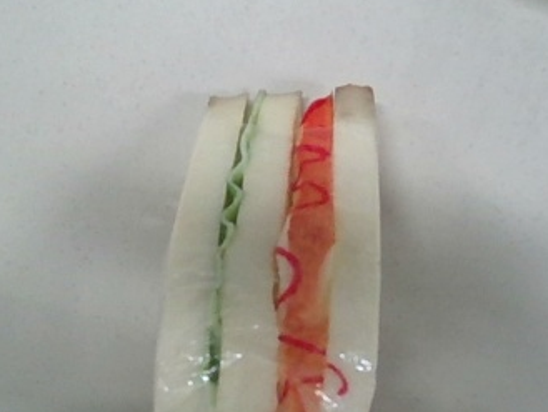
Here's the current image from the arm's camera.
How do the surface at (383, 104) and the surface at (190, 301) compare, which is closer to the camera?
Between the surface at (383, 104) and the surface at (190, 301), the one closer to the camera is the surface at (190, 301).
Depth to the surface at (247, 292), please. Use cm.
The surface at (247, 292) lies at roughly 13.9 cm from the camera.
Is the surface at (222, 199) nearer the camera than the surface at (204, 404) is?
No.
